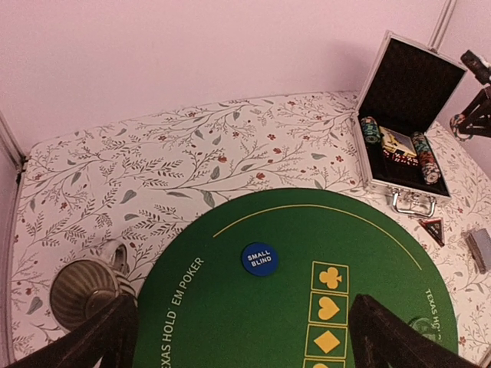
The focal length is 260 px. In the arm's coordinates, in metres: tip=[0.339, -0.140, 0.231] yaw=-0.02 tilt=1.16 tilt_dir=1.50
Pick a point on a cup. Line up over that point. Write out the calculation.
Cup: pixel (87, 284)
Spot straight below the gripper: (223, 348)
Gap right in the picture ≈ -0.167 m
Gap up in the picture ≈ 0.053 m
Picture right, in the arm's axes = (cos(yaw), sin(yaw)) = (cos(-0.02), sin(-0.02)) = (1.000, -0.020)
Picture up, in the arm's axes = (-sin(yaw), cos(yaw)) = (0.020, 1.000)
Move = gap right × picture right + gap up × picture up = -0.167 × (1.000, -0.020) + 0.053 × (0.020, 1.000) = (-0.166, 0.056) m
Goal = tip + move = (0.339, -0.140) + (-0.166, 0.056) = (0.173, -0.084) m
Length of the move = √((-0.166)² + 0.056²) = 0.175 m
Lined up before moving (within 0.02 m)? 0.175 ≥ 0.02, so no
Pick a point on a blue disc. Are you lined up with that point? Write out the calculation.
Blue disc: pixel (259, 256)
Spot straight below the gripper: (223, 348)
Gap right in the picture ≈ 0.045 m
Gap up in the picture ≈ 0.123 m
Picture right, in the arm's axes = (cos(yaw), sin(yaw)) = (cos(-0.02), sin(-0.02)) = (1.000, -0.020)
Picture up, in the arm's axes = (-sin(yaw), cos(yaw)) = (0.020, 1.000)
Move = gap right × picture right + gap up × picture up = 0.045 × (1.000, -0.020) + 0.123 × (0.020, 1.000) = (0.047, 0.122) m
Goal = tip + move = (0.339, -0.140) + (0.047, 0.122) = (0.386, -0.018) m
Length of the move = √(0.047² + 0.122²) = 0.131 m
Lined up (within 0.02 m)? 0.131 ≥ 0.02, so no
